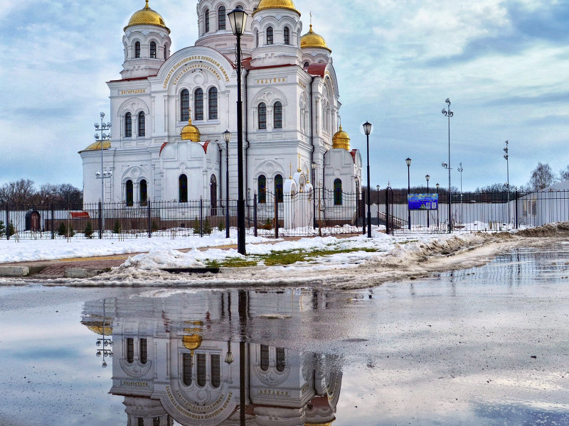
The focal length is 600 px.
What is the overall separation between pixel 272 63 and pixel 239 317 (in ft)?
137

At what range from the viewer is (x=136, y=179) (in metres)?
48.4

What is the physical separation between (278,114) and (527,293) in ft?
130

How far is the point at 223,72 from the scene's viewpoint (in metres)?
46.6

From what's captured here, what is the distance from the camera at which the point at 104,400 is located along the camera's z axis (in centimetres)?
376

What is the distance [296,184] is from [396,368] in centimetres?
3199

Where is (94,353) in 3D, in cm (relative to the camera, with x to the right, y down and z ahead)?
(-162, 120, 506)

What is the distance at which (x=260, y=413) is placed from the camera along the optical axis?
3.54 metres

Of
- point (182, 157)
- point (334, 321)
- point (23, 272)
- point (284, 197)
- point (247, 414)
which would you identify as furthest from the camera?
point (182, 157)

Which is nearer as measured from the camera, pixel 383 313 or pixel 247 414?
pixel 247 414

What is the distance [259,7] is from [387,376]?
4629 cm

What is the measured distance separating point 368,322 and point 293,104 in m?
40.6

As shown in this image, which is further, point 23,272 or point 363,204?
point 363,204

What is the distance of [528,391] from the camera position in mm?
3881

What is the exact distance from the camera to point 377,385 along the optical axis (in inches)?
160

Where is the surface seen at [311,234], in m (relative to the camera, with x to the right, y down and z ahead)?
(1.36, 1.09, 30.37)

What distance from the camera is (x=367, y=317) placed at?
686 cm

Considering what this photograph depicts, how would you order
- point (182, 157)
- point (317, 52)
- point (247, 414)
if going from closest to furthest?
point (247, 414)
point (182, 157)
point (317, 52)

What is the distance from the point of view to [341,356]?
16.1 ft

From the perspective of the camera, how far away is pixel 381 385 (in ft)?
13.3

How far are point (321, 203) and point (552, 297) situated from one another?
37.9m

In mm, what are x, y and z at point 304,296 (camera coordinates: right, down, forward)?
(282, 1220, 8814)
